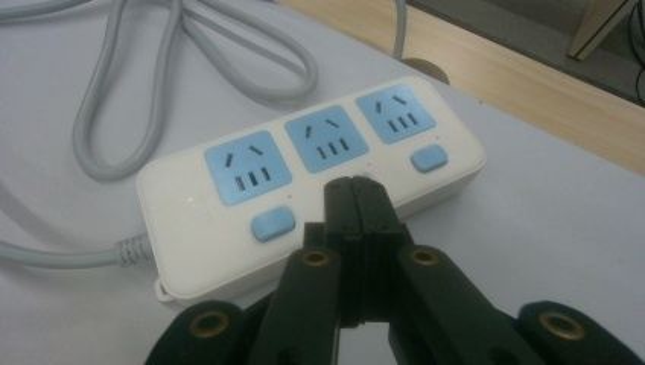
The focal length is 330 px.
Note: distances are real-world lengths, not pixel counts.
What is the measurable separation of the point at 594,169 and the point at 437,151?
0.121m

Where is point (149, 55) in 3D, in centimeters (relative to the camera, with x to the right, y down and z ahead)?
(-12.0, -8.8, 22.9)

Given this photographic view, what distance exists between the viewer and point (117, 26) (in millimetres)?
223

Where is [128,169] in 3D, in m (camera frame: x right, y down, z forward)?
(-0.108, -0.007, 0.183)

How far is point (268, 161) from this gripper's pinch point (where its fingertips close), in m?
0.061

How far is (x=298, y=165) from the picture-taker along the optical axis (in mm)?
160

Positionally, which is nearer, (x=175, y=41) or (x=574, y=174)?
(x=574, y=174)

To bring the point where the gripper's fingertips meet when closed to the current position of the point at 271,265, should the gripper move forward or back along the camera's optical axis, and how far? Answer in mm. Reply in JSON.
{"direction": "forward", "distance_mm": 27}

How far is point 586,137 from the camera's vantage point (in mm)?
247

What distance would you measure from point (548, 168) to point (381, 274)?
0.182 meters

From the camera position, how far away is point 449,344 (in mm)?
50

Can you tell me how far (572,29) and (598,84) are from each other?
0.989 ft

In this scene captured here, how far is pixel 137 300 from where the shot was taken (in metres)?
0.154

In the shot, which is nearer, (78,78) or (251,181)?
(251,181)

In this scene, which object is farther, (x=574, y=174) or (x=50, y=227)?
(x=574, y=174)

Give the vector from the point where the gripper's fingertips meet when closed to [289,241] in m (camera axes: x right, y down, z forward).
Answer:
(-0.023, 0.019, 0.030)

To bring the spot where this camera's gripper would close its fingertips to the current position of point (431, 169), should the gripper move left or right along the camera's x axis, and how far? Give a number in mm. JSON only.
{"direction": "right", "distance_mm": 45}

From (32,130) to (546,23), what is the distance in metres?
1.707

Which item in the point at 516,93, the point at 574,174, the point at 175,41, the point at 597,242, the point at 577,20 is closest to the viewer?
the point at 597,242

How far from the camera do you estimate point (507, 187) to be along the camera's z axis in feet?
0.644

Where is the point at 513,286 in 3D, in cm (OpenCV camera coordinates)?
(9.8, 5.4, 16.9)

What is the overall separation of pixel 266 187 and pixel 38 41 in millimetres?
215

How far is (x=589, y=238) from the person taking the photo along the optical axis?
184 mm

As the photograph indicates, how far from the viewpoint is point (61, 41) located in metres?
0.231

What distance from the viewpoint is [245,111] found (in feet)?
0.690

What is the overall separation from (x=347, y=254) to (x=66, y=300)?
0.495 ft

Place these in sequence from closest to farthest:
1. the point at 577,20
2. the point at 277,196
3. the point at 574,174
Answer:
1. the point at 277,196
2. the point at 574,174
3. the point at 577,20
